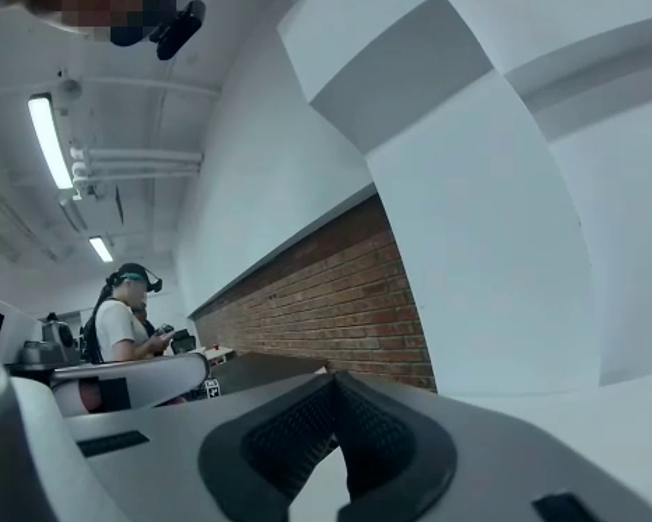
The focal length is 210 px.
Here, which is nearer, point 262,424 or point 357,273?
point 262,424

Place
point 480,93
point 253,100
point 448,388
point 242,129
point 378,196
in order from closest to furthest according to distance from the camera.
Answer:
point 480,93 → point 448,388 → point 378,196 → point 253,100 → point 242,129

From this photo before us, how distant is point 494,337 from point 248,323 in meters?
1.893

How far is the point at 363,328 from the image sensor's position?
898mm

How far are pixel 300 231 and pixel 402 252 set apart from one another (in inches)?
19.86

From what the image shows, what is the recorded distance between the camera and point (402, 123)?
1.506ft

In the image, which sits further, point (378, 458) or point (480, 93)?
point (480, 93)

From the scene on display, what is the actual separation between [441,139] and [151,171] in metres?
2.550

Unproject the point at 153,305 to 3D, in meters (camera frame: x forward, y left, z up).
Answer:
(4.045, 3.957, -1.002)

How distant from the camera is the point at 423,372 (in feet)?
2.324

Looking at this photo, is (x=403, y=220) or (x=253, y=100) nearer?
(x=403, y=220)

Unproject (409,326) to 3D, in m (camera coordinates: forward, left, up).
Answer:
(0.735, -0.311, -0.248)

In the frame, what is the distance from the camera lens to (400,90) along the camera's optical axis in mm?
394

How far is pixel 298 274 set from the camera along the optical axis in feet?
3.889

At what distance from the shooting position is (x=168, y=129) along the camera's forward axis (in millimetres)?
1696

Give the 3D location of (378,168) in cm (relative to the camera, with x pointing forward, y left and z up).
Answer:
(54.1, -14.2, 25.5)

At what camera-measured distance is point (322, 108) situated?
0.479 metres

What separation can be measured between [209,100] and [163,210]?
2.217 metres

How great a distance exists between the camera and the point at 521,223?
31.7cm

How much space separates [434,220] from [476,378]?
1.323 ft

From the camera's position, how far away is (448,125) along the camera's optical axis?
38.7 cm

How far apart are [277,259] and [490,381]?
1.212 meters

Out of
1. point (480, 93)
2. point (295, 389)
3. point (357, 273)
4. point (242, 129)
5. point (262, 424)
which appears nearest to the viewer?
point (262, 424)
